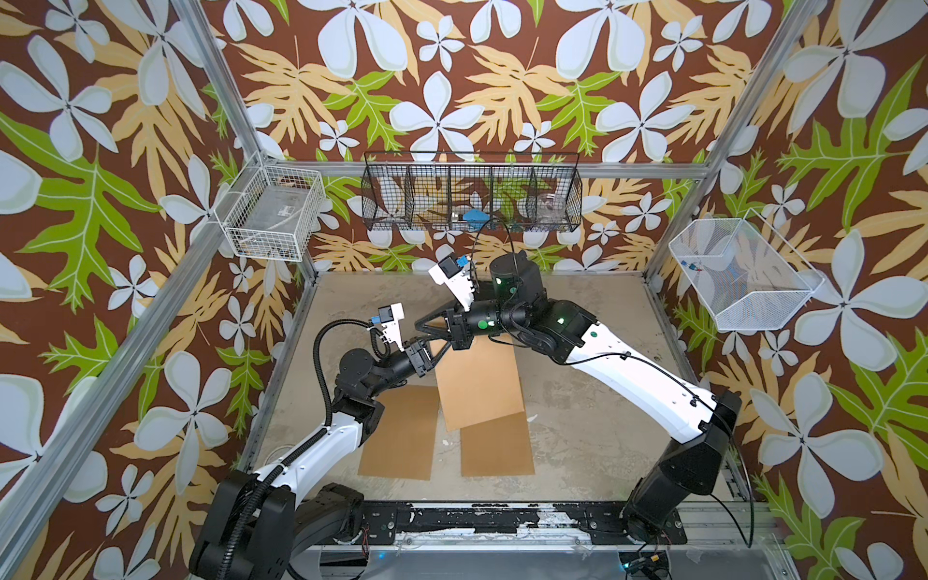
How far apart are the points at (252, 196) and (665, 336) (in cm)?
122.7
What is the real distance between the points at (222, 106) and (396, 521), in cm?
101.1
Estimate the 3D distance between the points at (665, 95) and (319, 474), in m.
1.050
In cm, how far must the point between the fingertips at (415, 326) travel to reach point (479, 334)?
12.0
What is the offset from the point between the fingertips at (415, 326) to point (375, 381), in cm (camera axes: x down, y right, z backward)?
9.7, -7.1, -0.3
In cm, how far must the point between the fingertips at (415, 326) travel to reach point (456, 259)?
14.4
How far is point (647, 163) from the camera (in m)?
0.955
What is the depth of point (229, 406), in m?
0.844
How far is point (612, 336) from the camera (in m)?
0.498
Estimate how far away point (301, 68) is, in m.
0.782
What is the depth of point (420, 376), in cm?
64.8
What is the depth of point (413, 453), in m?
0.864
